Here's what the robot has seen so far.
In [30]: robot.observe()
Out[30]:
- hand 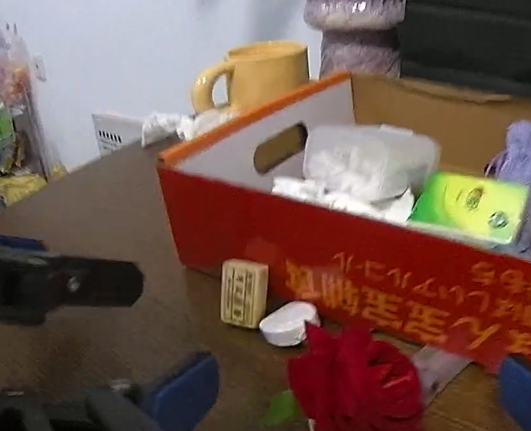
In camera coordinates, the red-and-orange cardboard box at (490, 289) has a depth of 17.1cm.
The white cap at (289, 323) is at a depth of 22.8cm.
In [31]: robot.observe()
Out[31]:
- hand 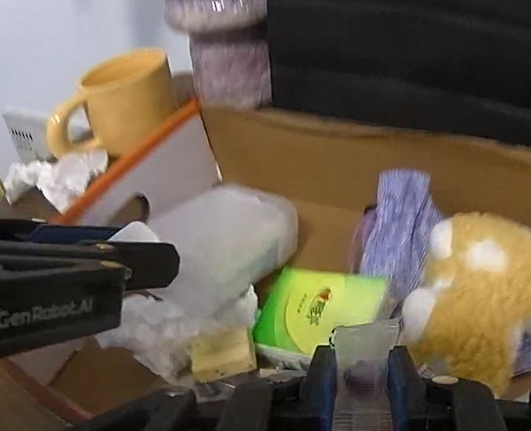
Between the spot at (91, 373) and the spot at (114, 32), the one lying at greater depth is the spot at (114, 32).
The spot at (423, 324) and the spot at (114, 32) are 69.2cm apart.
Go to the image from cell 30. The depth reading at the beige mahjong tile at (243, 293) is 24.3cm.
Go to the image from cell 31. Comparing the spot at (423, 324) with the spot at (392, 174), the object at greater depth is the spot at (392, 174).
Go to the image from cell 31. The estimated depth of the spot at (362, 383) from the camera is 12.9cm.
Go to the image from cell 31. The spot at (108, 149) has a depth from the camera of 46.4cm.
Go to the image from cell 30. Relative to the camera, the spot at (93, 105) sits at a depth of 127.6cm.
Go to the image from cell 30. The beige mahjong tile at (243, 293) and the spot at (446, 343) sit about 10.3cm from each other.
